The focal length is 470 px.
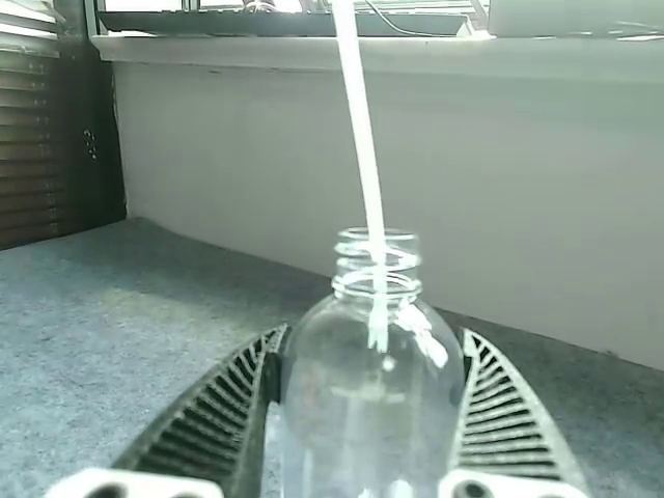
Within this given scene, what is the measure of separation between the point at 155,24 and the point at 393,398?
2.060ft

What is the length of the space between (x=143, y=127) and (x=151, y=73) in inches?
3.19

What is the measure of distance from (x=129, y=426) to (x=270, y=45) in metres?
0.400

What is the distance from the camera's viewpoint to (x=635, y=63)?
0.352m

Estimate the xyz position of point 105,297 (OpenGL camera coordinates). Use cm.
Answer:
(-25.8, -5.1, -50.7)

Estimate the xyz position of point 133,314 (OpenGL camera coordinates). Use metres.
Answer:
(-0.211, -0.065, -0.471)

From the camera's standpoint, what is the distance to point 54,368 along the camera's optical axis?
38.1 cm

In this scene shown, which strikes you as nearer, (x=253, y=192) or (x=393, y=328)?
(x=393, y=328)

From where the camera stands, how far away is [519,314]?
475mm

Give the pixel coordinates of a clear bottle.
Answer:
(374, 394)

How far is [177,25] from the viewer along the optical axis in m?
0.573

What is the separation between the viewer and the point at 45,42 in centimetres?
61.9

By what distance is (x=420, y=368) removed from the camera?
10.7 cm

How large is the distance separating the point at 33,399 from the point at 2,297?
0.694 feet

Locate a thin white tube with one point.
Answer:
(358, 136)

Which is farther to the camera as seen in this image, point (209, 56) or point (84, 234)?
point (84, 234)

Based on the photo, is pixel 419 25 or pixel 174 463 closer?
pixel 174 463

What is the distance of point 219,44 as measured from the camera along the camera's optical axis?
1.797ft

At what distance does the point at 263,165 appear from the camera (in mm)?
595
